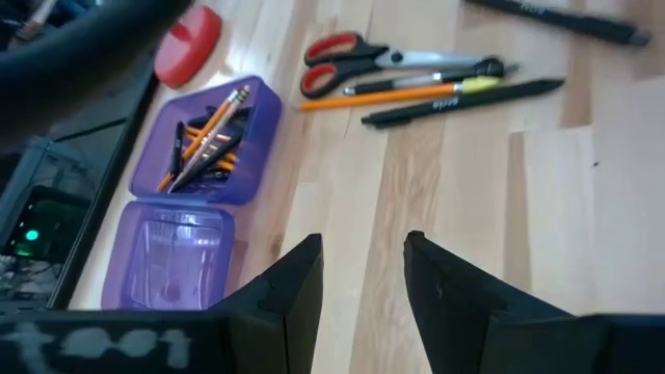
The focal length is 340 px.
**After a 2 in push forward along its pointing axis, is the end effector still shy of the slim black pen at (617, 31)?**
yes

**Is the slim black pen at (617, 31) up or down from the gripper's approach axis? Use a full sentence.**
In the tool frame, pointing straight at the slim black pen at (617, 31) requires the gripper to move up.

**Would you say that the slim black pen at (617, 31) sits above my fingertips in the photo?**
Yes.

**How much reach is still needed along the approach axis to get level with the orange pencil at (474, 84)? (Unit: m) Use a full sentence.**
Projected onto the approach axis, the distance from the fingertips to the orange pencil at (474, 84) comes to 0.157 m.

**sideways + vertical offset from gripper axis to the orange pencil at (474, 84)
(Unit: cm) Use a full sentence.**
The alignment correction needed for the orange pencil at (474, 84) in the gripper frame is 9.0 cm right and 4.5 cm up.

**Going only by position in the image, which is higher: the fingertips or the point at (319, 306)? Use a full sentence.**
The fingertips are higher in the image.

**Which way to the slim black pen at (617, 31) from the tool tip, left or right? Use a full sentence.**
To reach the slim black pen at (617, 31), the hand has to go right.

